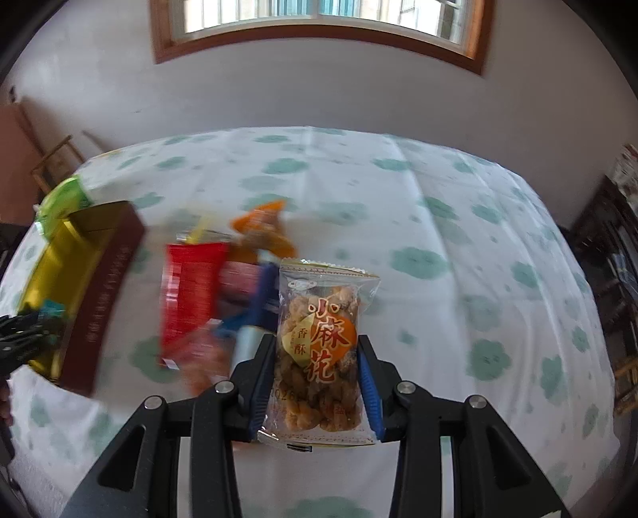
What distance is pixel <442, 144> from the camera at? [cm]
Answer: 98.4 cm.
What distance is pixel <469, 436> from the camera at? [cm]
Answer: 5.1 cm.
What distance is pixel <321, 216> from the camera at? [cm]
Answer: 28.5 cm.
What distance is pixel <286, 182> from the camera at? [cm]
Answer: 32.6 cm.
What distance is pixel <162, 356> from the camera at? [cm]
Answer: 18.0 cm.
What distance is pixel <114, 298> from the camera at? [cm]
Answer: 20.3 cm.
